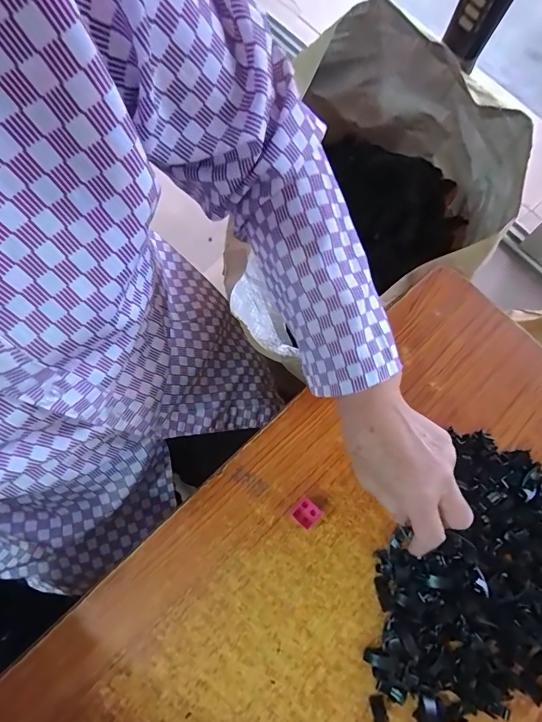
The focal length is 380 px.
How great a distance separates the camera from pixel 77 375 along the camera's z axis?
26.2 cm

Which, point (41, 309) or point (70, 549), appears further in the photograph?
point (70, 549)

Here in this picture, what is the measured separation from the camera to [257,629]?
30.5 cm

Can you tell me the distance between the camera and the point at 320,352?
298 millimetres

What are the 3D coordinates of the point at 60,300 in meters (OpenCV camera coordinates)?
(-0.115, -0.032, 0.222)

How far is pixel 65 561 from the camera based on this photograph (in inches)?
15.54

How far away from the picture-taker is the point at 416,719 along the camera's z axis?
28.0 cm

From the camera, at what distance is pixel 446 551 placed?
313 millimetres

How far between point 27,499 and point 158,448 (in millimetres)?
121

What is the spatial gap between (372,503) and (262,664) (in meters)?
0.163

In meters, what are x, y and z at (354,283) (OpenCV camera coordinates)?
(0.061, -0.054, 0.283)

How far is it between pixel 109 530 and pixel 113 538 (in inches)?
0.40

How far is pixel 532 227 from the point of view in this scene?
1.128 meters

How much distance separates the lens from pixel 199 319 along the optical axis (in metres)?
0.452

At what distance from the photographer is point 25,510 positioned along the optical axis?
37.2 centimetres

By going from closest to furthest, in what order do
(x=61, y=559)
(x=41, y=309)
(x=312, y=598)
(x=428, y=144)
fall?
(x=41, y=309) → (x=312, y=598) → (x=61, y=559) → (x=428, y=144)

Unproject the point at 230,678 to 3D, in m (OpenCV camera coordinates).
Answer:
(-0.033, 0.262, 0.292)

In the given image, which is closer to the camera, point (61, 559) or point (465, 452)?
point (465, 452)

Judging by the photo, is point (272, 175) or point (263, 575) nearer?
point (272, 175)

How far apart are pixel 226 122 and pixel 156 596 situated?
14.02 inches

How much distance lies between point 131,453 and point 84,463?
0.054 m

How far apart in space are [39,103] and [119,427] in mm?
221

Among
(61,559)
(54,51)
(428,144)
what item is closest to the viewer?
(54,51)
